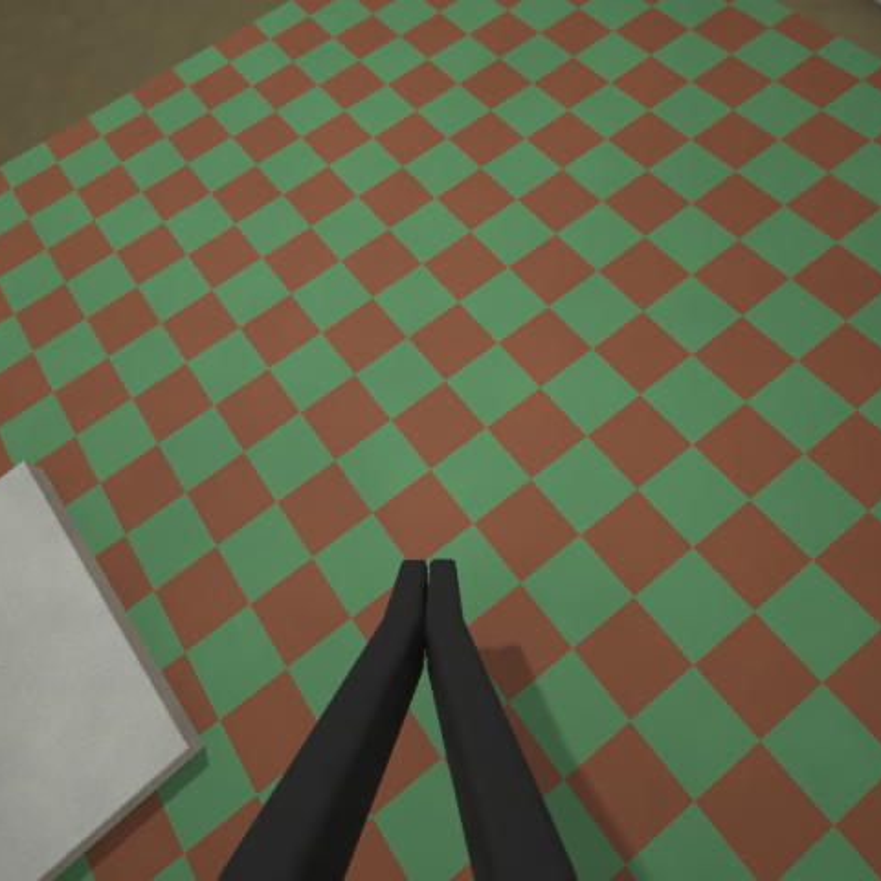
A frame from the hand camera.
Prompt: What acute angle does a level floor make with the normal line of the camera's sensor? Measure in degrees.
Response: 66

